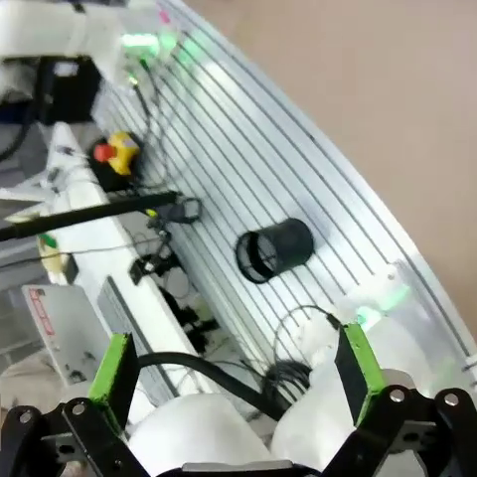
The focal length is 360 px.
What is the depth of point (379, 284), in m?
0.48
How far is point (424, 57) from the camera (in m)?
0.25
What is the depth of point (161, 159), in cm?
79.7
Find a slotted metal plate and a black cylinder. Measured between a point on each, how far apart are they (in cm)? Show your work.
Slotted metal plate: at (294, 169), depth ≈ 55.0 cm
Black cylinder: at (274, 249), depth ≈ 50.3 cm
Difference in the image plane ≈ 13.1 cm
Depth difference = 55.0 - 50.3 = 4.7 cm
Distance = sqrt(difference in the image plane^2 + depth difference^2) = sqrt(13.1^2 + 4.7^2) = 13.9 cm
